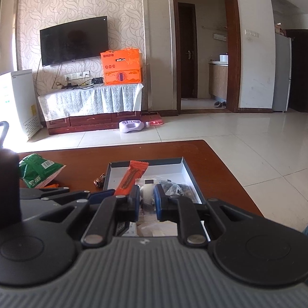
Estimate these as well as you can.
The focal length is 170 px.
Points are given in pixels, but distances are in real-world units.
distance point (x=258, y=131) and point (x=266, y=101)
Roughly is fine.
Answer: Roughly 110 cm.
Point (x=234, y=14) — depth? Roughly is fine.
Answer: Roughly 174 cm.
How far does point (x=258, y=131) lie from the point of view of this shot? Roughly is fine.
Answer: Point (x=258, y=131) sits about 183 cm away.
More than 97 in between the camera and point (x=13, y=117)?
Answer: no
